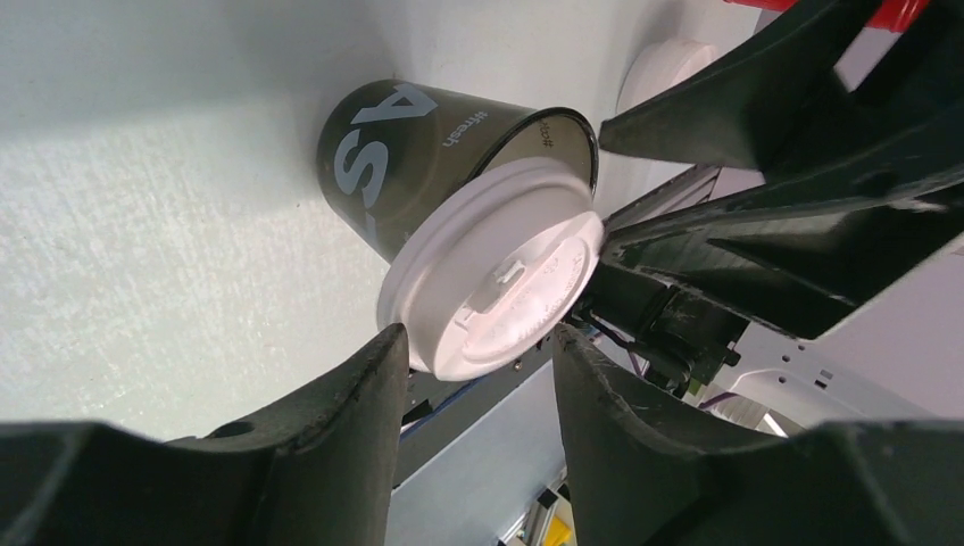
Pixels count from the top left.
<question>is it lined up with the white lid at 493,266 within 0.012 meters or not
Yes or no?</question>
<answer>no</answer>
